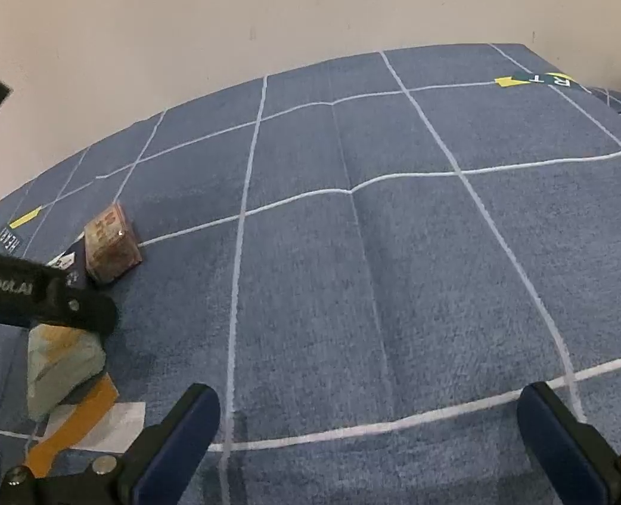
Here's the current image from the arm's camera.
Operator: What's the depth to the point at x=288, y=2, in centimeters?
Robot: 31.8 centimeters
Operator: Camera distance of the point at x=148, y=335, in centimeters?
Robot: 16.3 centimeters
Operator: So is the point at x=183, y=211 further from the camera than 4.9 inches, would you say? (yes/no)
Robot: yes
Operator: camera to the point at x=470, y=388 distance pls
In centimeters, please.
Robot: 10.7 centimeters
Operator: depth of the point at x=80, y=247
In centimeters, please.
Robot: 20.9 centimeters
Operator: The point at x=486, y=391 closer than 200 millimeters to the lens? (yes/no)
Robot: yes
